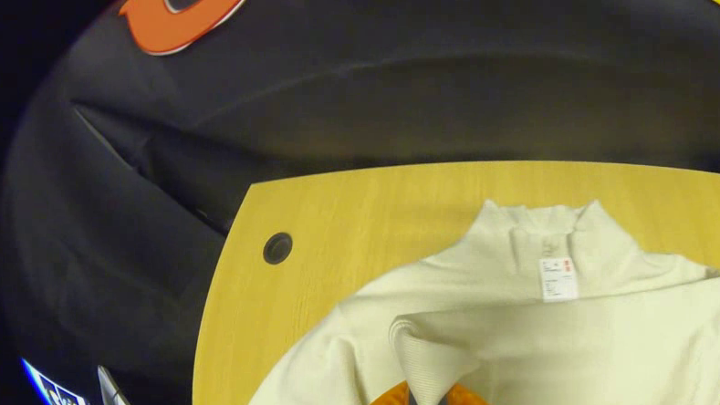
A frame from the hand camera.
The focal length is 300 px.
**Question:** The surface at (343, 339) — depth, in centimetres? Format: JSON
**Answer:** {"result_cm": 29.5}

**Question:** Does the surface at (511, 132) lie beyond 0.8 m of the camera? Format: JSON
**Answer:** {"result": false}

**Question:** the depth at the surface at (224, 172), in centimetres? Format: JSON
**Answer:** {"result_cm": 55.3}

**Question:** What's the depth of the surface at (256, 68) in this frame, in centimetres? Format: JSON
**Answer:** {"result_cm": 32.7}

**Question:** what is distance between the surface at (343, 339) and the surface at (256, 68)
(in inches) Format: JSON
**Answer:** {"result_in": 15.3}

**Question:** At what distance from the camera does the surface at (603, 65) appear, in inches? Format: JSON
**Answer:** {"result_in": 7.8}

